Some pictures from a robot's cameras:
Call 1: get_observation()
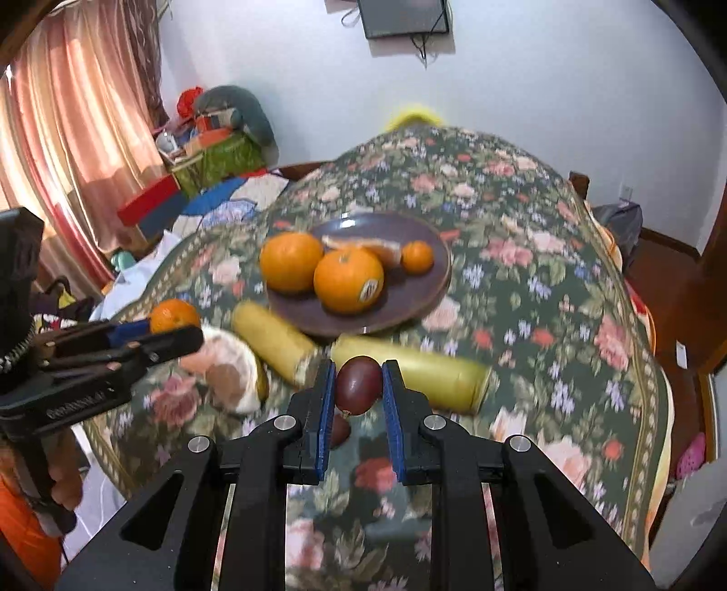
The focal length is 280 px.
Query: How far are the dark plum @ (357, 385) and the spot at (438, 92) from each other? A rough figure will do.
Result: Just about 1.46 m.
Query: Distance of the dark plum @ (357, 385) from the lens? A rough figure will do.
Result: Close to 0.12 m.
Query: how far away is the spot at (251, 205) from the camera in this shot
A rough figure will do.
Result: Depth: 0.91 m.
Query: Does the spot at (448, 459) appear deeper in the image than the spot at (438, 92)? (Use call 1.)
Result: No
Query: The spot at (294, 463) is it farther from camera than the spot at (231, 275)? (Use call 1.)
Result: No
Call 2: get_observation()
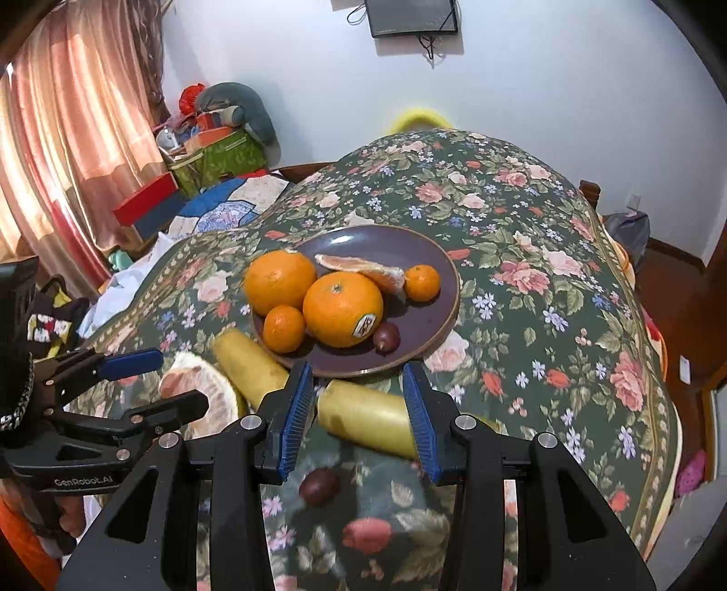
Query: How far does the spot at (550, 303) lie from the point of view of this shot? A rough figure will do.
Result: It's about 0.22 m away.
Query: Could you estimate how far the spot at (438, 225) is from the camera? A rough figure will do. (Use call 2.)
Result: Around 0.35 m.
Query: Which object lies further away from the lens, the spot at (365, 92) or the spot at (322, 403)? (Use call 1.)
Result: Looks like the spot at (365, 92).
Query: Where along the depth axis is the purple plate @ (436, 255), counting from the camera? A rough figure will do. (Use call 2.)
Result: The depth is 0.27 m.
